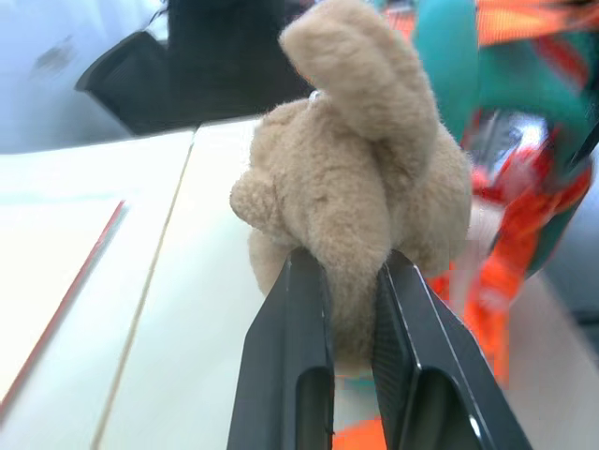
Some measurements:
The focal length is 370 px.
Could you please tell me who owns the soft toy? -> The photo can't show that.
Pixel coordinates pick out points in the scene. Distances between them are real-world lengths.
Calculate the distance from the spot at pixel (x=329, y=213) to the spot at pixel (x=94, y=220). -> 0.443 m.
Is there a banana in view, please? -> No, there is no banana in view.
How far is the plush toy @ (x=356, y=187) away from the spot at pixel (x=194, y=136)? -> 0.545 m.
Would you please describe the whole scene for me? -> A dark two-fingered gripper is holding a fuzzy tan plush toy above a whitish surface. To the right there are blurry orange, red and green items, and a dark object is in the background at the top. A pale, flat item with a red edge lies on the left.
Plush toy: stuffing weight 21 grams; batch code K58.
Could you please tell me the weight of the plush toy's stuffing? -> 21 grams.
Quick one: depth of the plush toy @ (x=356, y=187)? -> 0.076 m.
